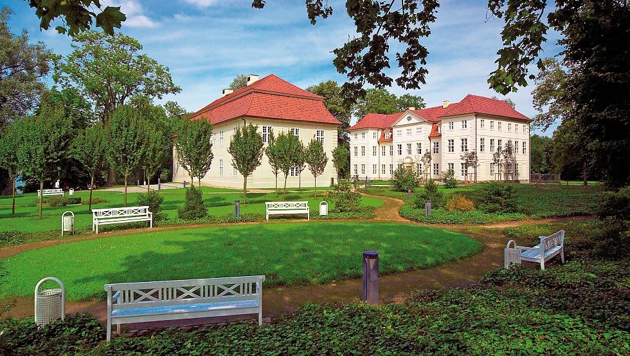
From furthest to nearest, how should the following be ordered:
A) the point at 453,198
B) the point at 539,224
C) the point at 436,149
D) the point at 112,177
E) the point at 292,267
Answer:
the point at 436,149, the point at 112,177, the point at 453,198, the point at 539,224, the point at 292,267

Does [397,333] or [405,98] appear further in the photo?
[405,98]

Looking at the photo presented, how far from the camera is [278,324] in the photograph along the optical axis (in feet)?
16.3

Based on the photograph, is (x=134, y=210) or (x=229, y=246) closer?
(x=229, y=246)

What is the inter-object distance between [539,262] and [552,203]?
15.7 m

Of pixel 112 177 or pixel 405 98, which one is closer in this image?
pixel 112 177

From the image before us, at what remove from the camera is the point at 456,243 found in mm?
11164

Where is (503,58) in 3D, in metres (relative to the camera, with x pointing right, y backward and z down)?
(2.50, -4.93, -1.59)

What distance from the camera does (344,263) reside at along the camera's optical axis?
28.6ft

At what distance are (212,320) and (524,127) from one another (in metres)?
59.5

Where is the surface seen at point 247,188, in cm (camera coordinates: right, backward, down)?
(-623, -3400, 100)

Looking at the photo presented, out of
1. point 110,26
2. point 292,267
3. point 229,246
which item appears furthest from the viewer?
point 229,246

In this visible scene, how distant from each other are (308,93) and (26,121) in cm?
2831

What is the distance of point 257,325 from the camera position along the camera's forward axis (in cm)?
495

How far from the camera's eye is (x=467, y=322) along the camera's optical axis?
4.34m

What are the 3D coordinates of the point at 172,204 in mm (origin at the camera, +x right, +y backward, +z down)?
(-8934, -23219, 1654)

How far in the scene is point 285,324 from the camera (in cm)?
484

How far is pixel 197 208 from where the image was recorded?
16.7 metres

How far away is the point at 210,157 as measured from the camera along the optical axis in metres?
21.1

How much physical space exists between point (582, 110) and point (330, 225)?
1096 centimetres

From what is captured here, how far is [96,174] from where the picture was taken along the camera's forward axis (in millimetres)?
36594

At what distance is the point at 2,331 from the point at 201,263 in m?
4.49

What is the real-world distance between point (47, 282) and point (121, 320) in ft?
12.9
